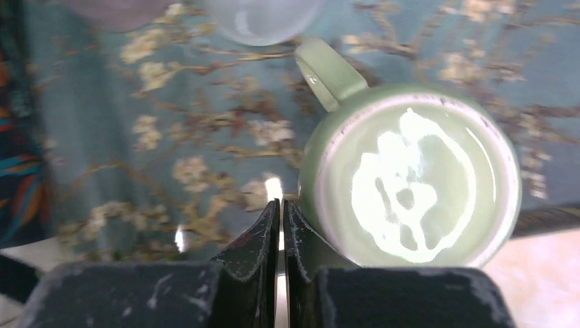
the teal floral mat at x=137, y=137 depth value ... 210 millimetres.
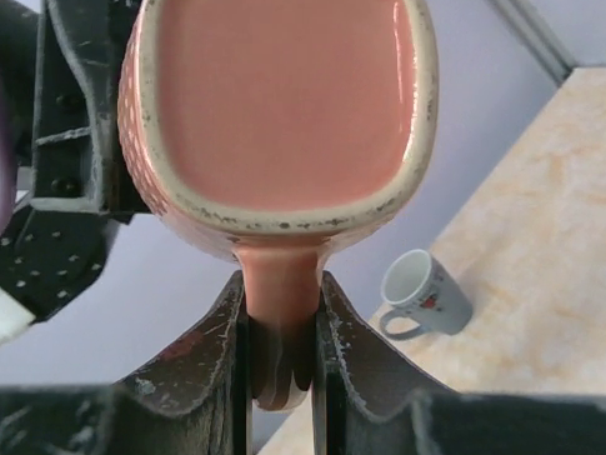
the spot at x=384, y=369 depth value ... 83 millimetres.
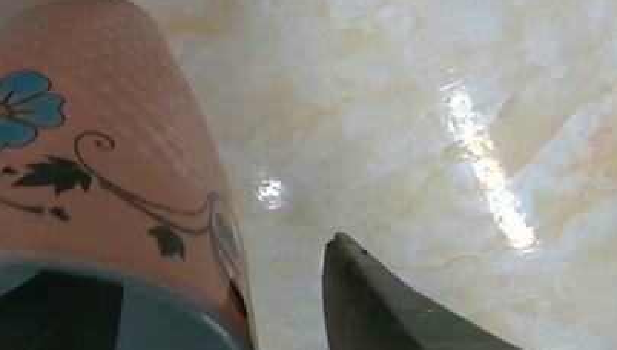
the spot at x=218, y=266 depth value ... 110 millimetres.
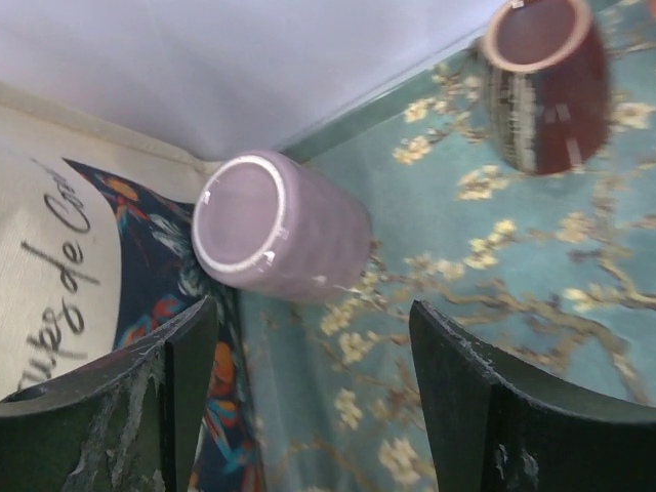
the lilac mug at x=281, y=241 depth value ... 240 millimetres.
